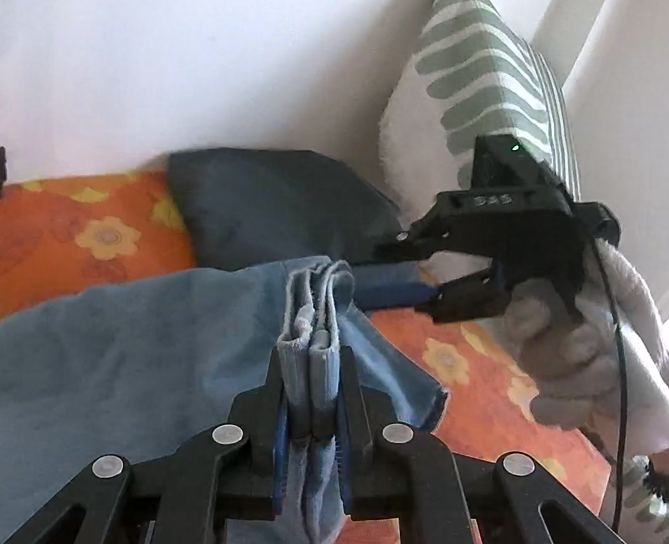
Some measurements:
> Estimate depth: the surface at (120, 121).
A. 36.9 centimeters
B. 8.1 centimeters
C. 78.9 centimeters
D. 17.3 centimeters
A
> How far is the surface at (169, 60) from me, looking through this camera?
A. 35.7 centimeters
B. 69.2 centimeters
A
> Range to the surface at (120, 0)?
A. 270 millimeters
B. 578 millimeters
A
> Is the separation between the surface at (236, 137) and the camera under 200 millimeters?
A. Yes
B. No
B
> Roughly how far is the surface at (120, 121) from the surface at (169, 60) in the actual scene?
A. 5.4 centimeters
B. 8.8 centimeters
B
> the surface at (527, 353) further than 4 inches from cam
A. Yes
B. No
A
